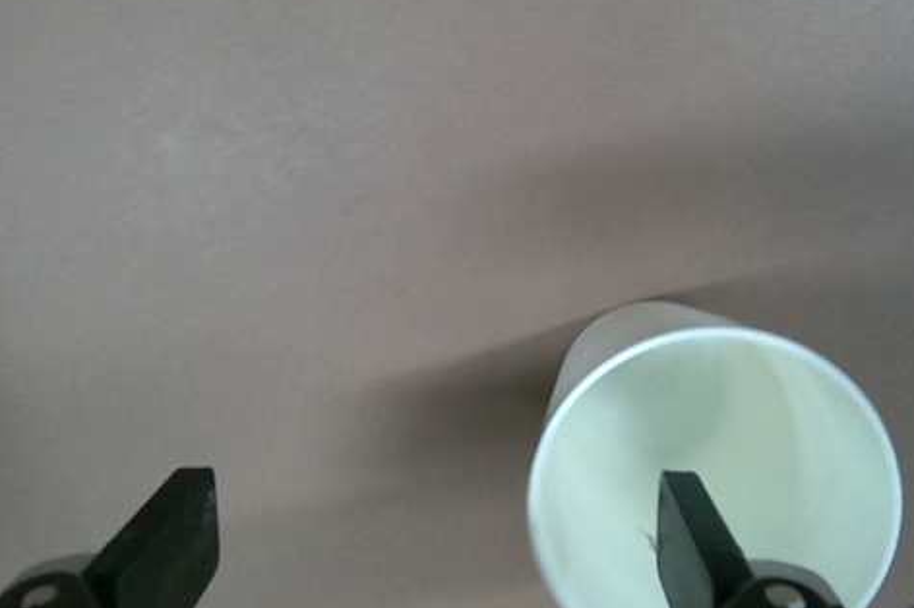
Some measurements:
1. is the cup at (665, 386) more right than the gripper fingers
Yes.
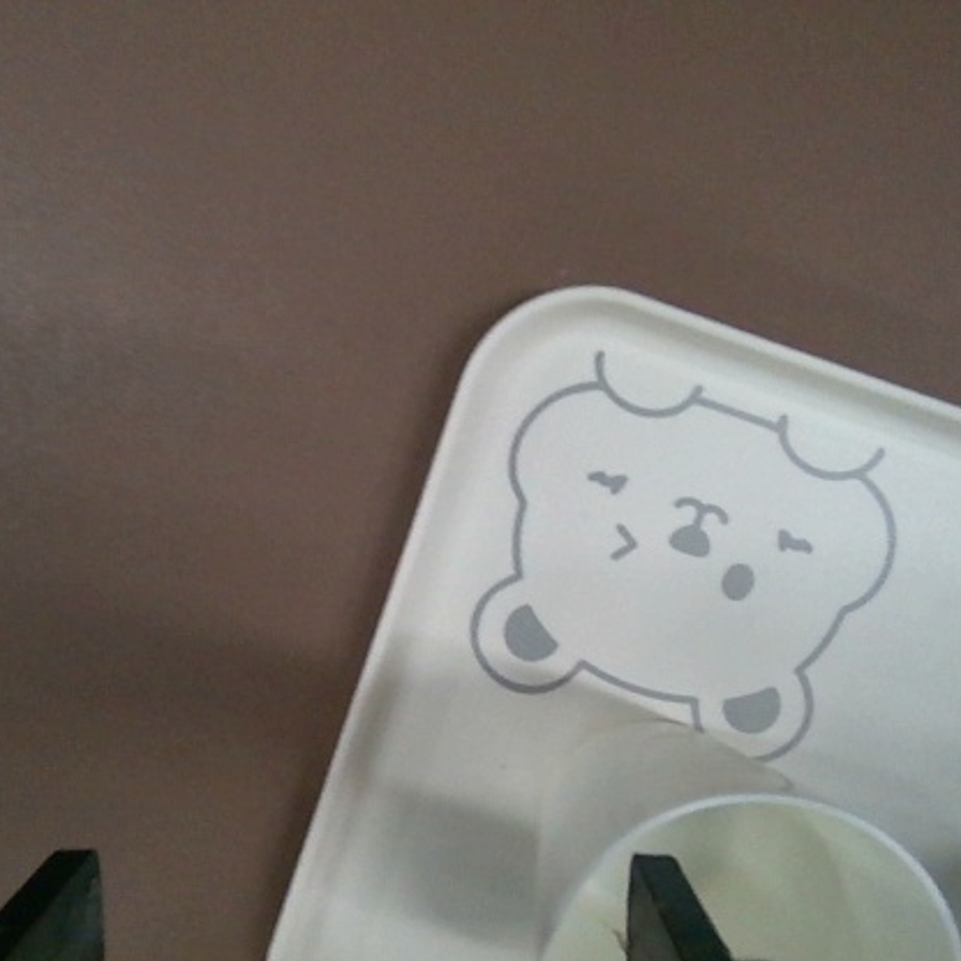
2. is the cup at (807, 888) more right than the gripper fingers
Yes.
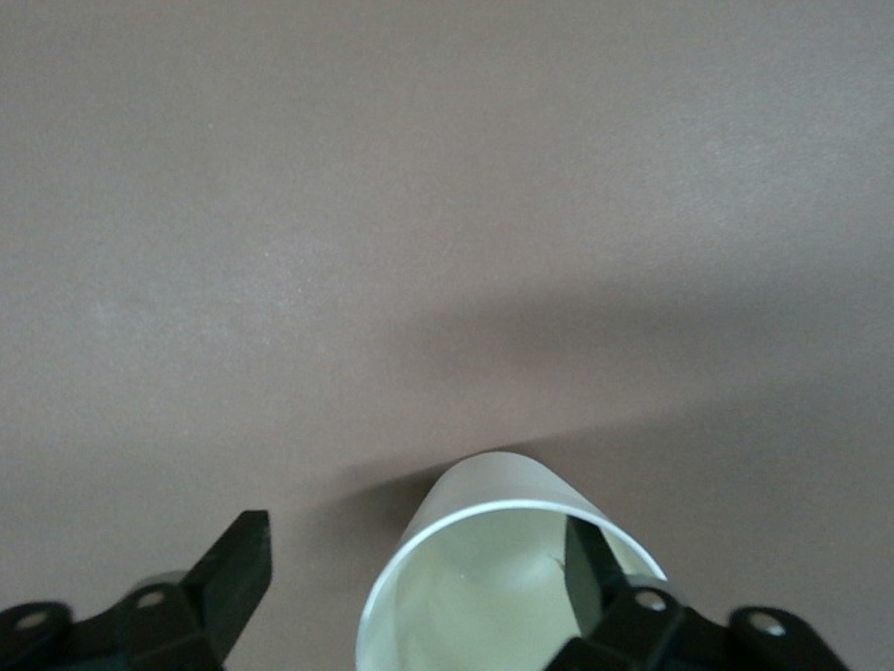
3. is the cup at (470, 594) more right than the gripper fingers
Yes.
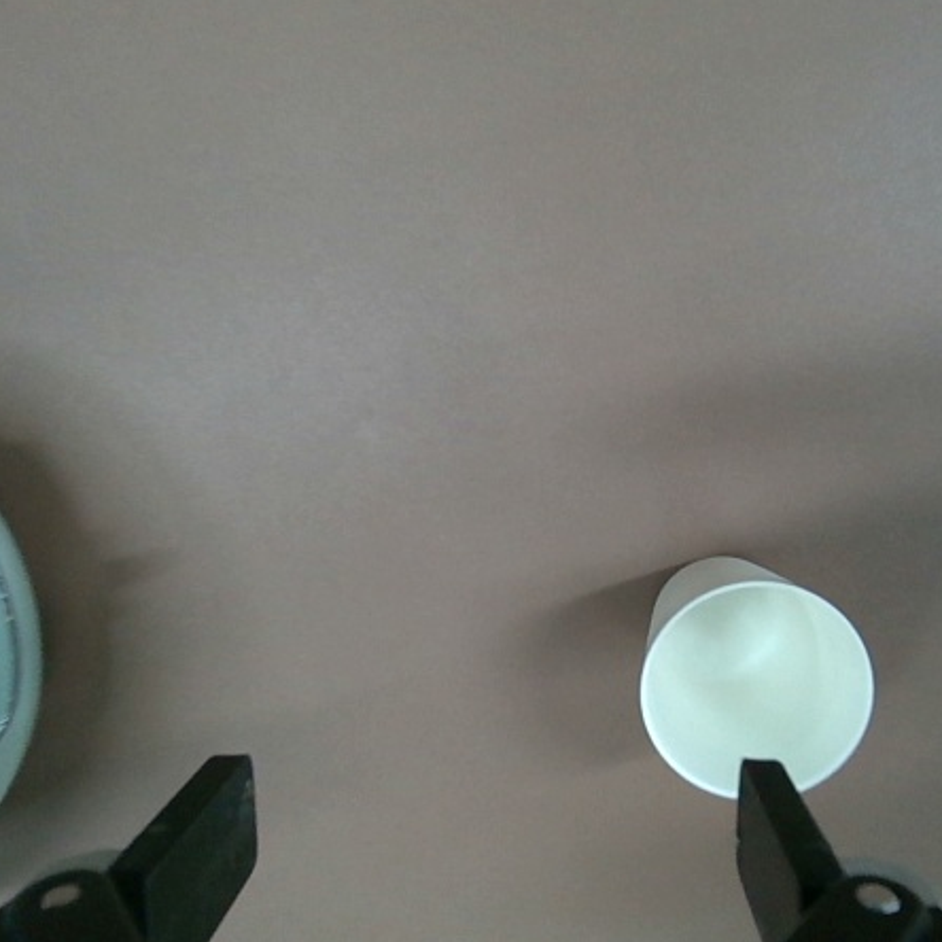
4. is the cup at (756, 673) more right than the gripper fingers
Yes.
